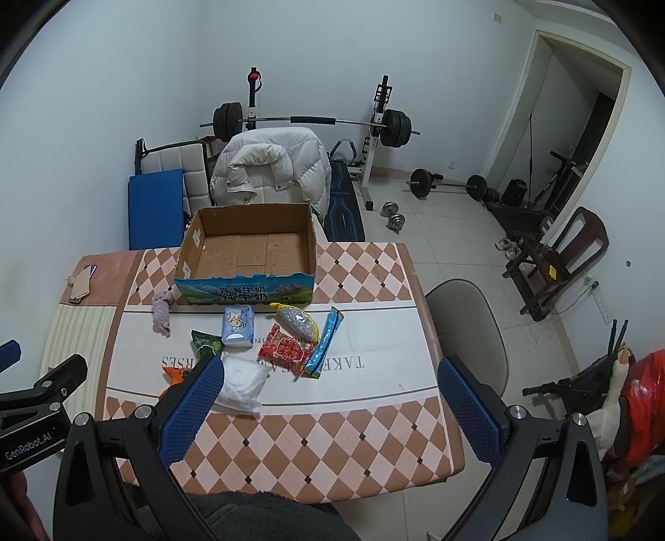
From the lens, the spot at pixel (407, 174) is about 2362 millimetres away.
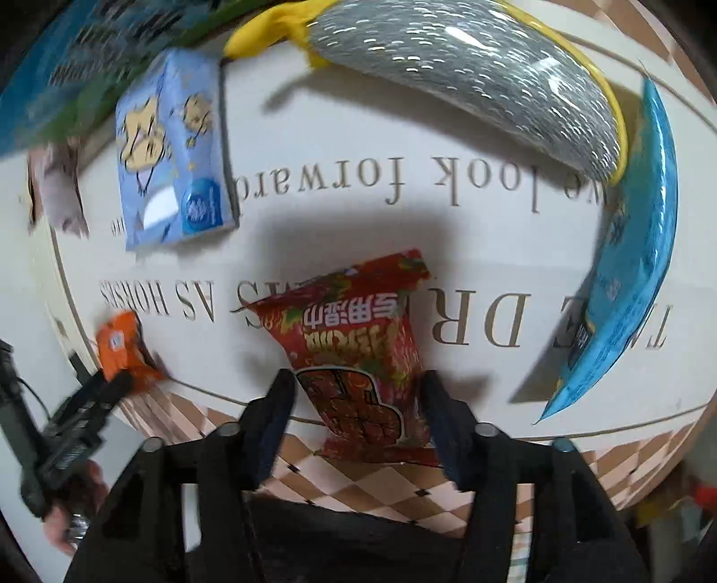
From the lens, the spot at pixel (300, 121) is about 101 millimetres away.
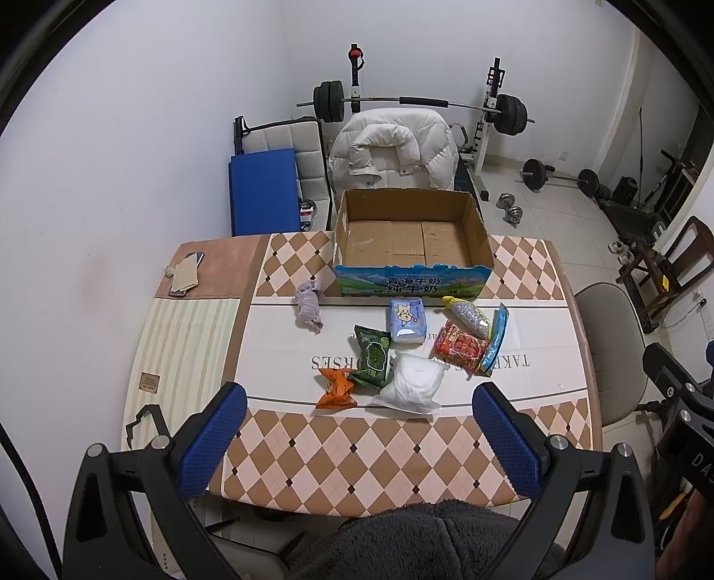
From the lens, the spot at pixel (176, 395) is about 505 millimetres away.
